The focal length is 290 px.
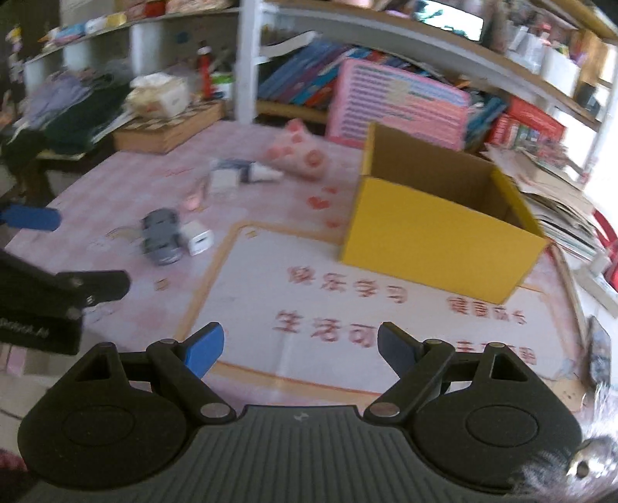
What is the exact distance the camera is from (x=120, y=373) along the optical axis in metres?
0.06

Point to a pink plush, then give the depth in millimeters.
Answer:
(297, 154), 440 millimeters

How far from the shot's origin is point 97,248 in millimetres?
309

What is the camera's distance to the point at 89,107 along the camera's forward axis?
490 mm

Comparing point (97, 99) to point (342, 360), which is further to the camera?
point (97, 99)

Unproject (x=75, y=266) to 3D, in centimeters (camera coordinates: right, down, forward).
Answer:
(-28.2, 1.1, 28.3)

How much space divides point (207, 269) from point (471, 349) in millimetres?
311

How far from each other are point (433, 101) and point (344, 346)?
59.0 centimetres

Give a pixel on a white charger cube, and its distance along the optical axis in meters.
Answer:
(197, 240), 0.314 meters

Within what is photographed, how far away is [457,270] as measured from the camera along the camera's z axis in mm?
303

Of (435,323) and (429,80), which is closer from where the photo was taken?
(435,323)

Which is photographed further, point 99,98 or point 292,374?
point 99,98

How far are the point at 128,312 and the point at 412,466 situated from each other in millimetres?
293

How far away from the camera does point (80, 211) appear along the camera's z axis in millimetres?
359

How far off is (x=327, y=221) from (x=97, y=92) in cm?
67.8

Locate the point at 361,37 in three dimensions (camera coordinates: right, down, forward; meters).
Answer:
(0.181, -0.640, 0.643)

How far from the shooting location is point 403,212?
273 mm

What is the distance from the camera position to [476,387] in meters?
0.06

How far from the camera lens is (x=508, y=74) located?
19.27 inches

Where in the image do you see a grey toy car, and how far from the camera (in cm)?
[162,236], 28.4 cm
